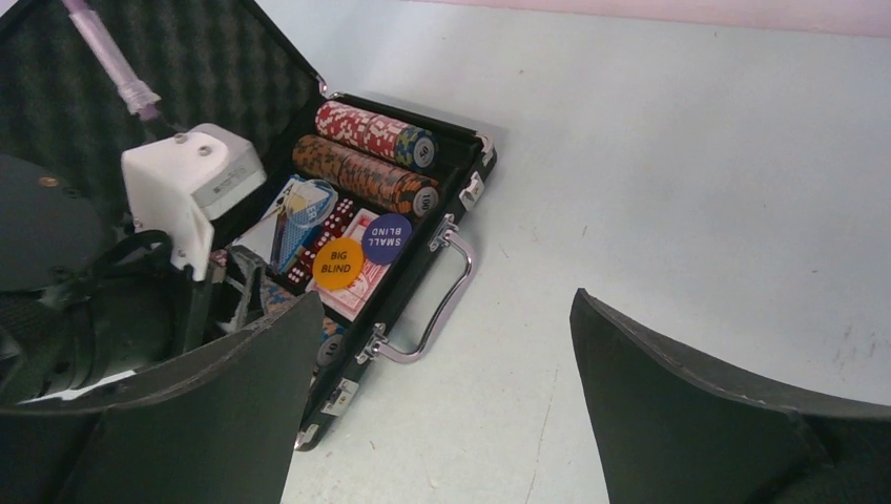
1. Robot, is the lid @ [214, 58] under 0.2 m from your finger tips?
no
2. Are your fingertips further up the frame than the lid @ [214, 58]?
no
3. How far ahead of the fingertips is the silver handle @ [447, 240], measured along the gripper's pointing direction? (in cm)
15.9 cm
